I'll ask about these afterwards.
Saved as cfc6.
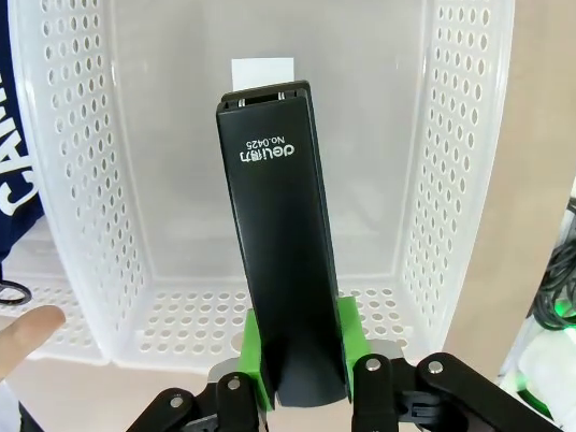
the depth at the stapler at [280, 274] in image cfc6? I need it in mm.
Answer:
119 mm
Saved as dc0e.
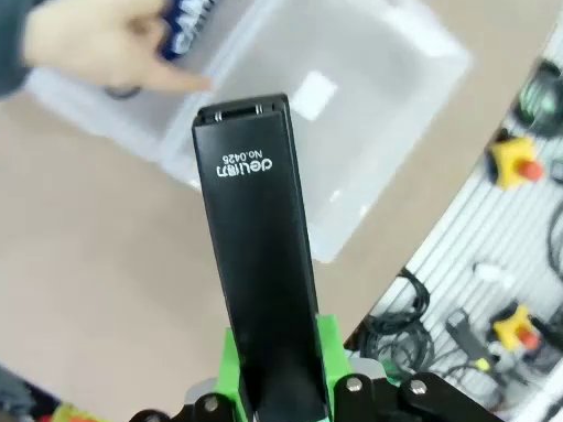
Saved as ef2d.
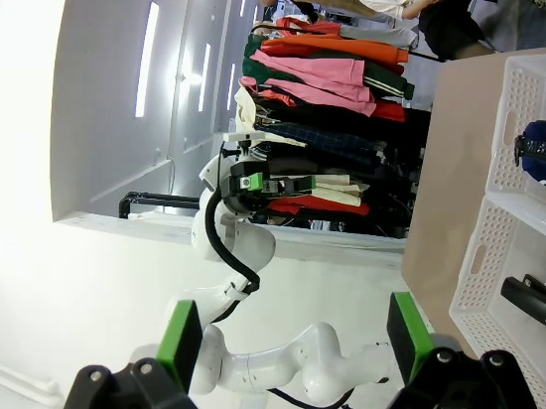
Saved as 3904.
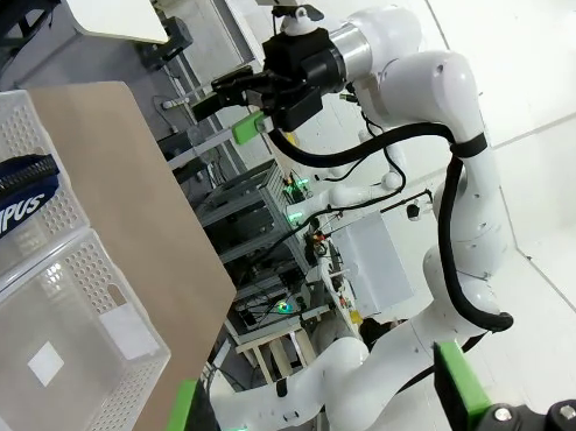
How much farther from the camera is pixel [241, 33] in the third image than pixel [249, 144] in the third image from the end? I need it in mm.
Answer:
5475 mm
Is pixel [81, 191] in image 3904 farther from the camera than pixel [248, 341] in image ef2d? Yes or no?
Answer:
no
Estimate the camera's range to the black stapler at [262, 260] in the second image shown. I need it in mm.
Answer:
116 mm
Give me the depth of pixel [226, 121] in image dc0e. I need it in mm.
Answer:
108 mm
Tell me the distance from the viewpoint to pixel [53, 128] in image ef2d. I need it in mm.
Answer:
1738 mm
